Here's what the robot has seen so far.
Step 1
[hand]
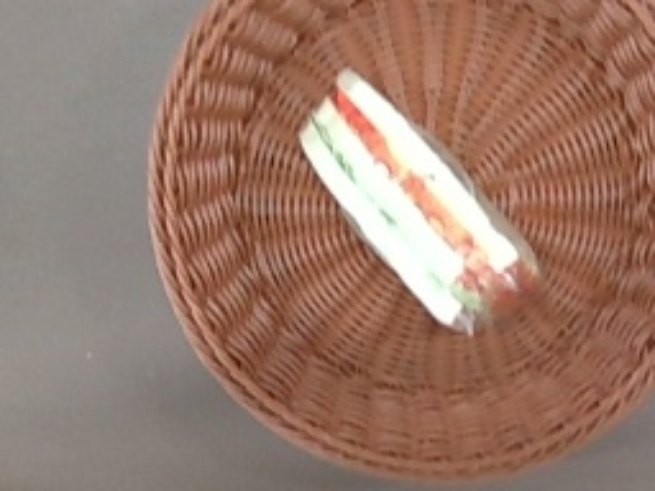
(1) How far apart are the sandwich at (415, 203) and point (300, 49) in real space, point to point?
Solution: approx. 0.123 m
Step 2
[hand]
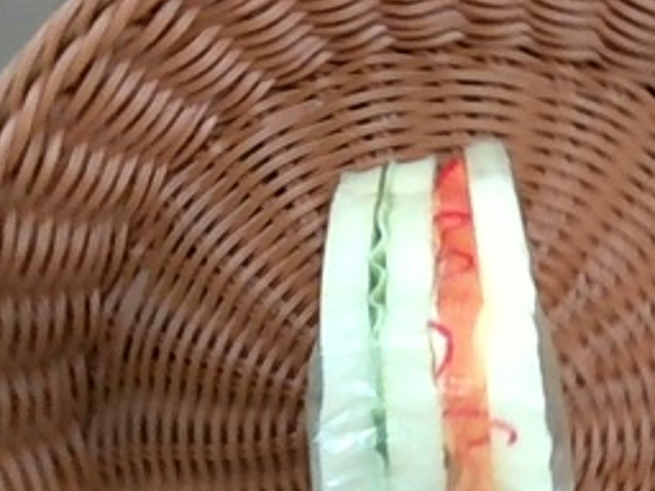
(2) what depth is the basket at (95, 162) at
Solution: approx. 0.272 m
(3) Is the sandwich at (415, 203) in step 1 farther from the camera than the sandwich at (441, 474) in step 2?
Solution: yes
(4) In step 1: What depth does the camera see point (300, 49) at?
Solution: approx. 0.543 m
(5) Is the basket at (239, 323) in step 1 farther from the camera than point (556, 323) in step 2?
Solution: yes
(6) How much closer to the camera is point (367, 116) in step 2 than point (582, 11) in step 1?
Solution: 0.221 m
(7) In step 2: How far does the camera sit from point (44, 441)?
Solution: approx. 0.287 m
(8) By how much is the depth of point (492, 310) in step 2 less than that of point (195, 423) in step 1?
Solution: 0.370 m
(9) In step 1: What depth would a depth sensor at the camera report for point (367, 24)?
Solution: approx. 0.537 m
